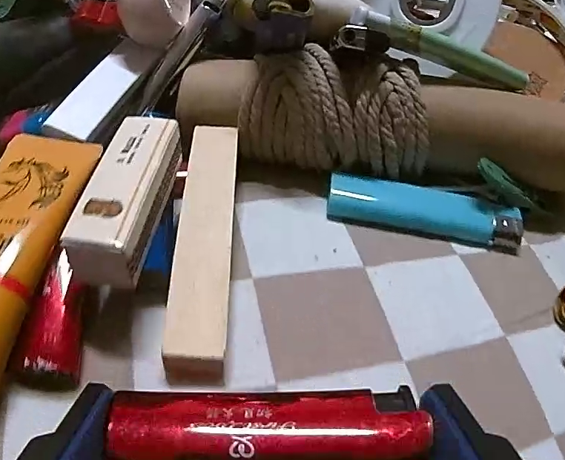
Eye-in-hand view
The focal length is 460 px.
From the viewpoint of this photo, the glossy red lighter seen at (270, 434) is 3.8 inches away.
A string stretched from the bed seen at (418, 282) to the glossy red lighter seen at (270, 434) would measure 3.0 inches.
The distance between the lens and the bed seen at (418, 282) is 5.8 inches.
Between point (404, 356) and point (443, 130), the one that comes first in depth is point (404, 356).
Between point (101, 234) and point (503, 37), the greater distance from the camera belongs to point (503, 37).
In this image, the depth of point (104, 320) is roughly 4.9 inches.
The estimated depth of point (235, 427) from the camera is 3.8 inches.
